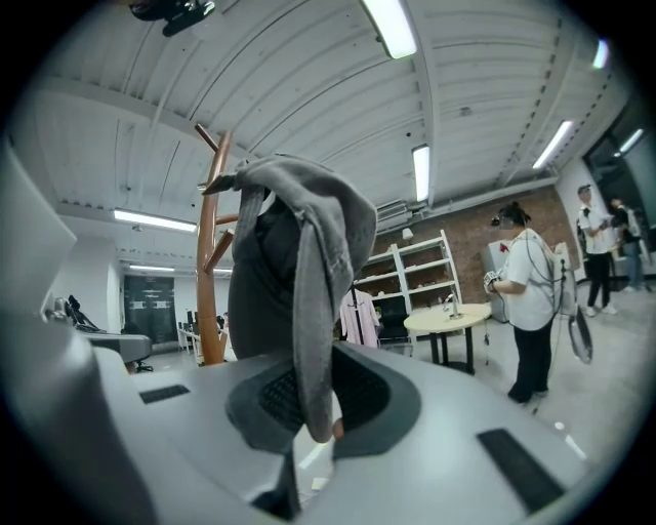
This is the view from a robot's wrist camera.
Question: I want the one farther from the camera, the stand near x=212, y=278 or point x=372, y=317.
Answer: point x=372, y=317

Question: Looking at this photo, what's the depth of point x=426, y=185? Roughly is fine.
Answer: 1.9 m

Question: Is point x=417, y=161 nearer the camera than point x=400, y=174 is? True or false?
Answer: true

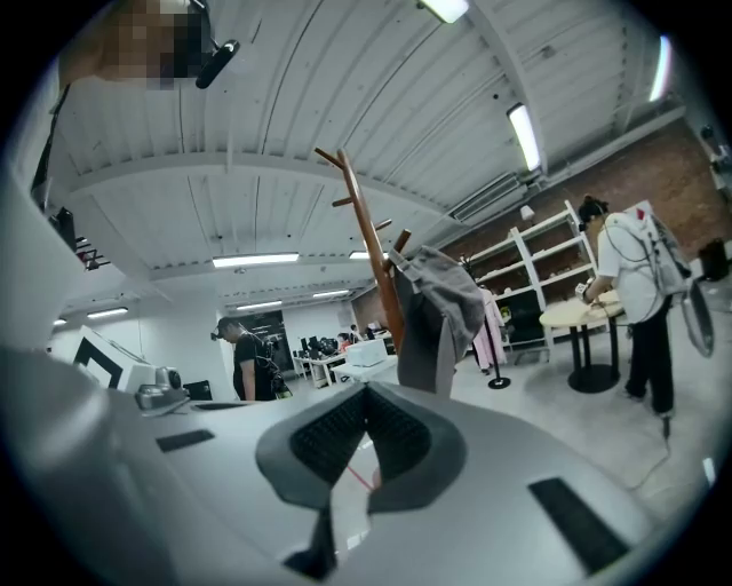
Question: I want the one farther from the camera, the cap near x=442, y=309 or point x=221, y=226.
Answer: point x=221, y=226

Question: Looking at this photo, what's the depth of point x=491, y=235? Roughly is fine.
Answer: 2.8 m

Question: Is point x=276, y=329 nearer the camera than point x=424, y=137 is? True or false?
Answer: false

